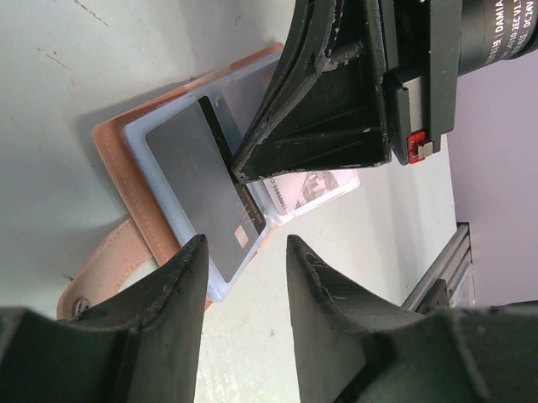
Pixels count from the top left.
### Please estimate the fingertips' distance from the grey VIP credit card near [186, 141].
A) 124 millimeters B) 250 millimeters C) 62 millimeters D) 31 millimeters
C

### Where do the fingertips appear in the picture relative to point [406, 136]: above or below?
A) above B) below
B

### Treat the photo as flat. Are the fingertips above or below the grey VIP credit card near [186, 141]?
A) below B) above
A

